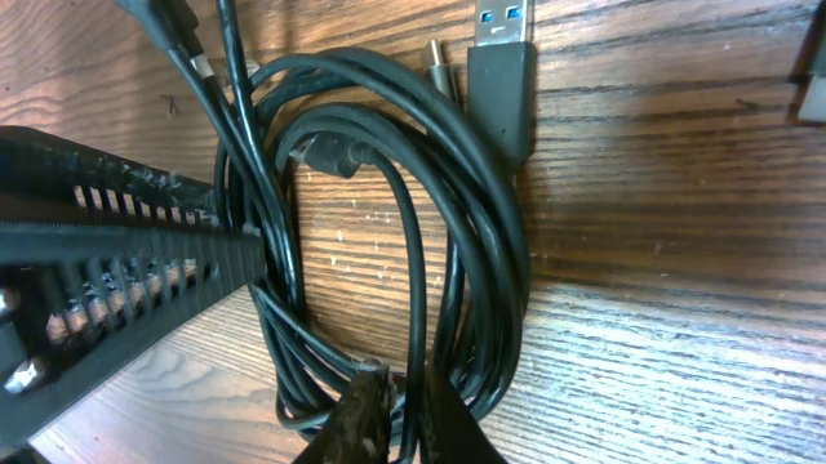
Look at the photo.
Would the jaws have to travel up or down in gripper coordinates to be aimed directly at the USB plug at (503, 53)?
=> up
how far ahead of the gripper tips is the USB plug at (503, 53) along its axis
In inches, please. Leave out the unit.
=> 1.2
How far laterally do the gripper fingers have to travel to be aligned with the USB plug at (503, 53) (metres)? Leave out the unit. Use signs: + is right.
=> 0.021
